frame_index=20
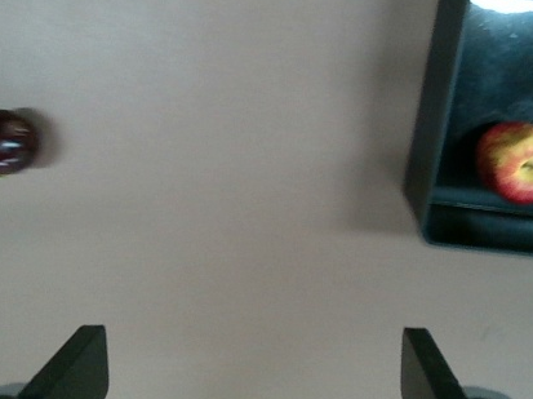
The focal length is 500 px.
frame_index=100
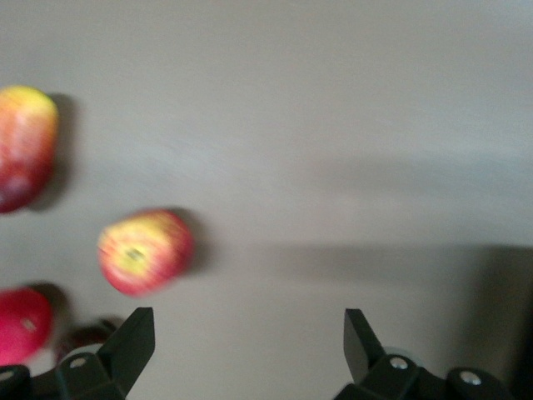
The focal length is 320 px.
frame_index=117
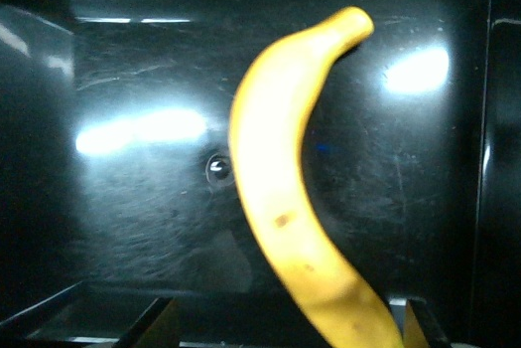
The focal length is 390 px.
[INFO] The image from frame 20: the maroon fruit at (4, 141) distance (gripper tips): 38 centimeters
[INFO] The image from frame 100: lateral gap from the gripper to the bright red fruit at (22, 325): left: 21 centimeters
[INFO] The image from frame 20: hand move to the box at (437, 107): right: 14 centimeters, then up: 9 centimeters, then forward: 26 centimeters
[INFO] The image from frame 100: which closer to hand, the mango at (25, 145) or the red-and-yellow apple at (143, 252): the red-and-yellow apple
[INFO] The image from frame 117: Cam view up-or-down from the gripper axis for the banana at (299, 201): up
